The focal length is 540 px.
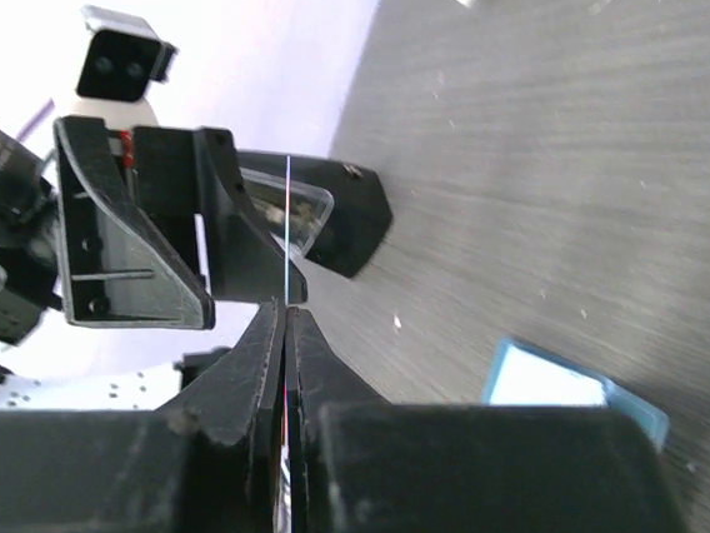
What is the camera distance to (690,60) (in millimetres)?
312

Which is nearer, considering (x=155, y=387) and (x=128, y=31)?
(x=128, y=31)

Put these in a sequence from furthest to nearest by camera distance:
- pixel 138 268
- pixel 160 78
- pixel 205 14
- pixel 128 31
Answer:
pixel 205 14
pixel 160 78
pixel 128 31
pixel 138 268

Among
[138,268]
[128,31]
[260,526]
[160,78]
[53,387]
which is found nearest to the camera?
[260,526]

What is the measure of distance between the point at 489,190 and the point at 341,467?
0.420 m

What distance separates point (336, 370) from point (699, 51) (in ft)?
1.027

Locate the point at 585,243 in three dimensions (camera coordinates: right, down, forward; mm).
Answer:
(137, -14, 341)

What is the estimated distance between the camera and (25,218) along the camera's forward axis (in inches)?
12.01

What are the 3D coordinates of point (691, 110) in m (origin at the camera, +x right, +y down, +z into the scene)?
(0.176, -0.082, 0.303)

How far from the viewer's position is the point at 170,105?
726 millimetres

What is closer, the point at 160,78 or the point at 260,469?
the point at 260,469

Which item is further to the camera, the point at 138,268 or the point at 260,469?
the point at 138,268

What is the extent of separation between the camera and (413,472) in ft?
0.107

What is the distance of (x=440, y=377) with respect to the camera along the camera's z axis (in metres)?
0.426

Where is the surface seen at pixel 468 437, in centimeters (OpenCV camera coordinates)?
(0.7, 1.0, 3.4)

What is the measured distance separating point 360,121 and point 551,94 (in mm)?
333

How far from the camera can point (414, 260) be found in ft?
1.648

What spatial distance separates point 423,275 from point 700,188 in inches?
9.03

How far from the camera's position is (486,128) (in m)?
0.457

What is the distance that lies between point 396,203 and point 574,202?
0.225 metres

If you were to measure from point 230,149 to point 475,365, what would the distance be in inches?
8.96

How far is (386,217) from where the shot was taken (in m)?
0.559

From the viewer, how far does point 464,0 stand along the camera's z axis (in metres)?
0.480
